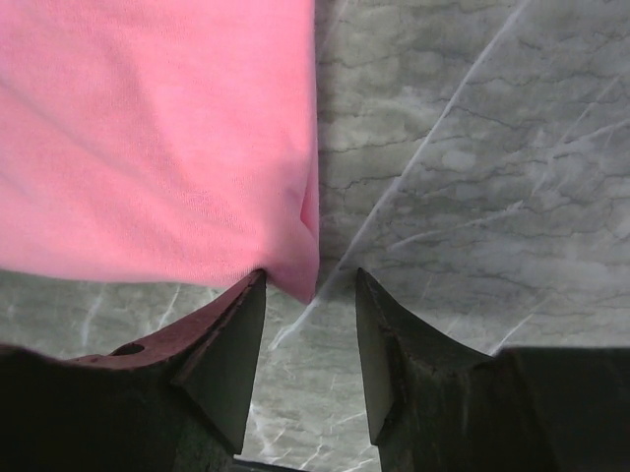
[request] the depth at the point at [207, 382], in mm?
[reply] 78
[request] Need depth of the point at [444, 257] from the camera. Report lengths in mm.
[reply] 140
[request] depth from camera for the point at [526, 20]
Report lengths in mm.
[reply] 99
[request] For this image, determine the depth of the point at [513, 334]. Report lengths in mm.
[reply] 156
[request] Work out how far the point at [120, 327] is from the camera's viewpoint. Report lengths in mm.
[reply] 182
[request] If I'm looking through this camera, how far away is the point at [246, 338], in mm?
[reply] 115
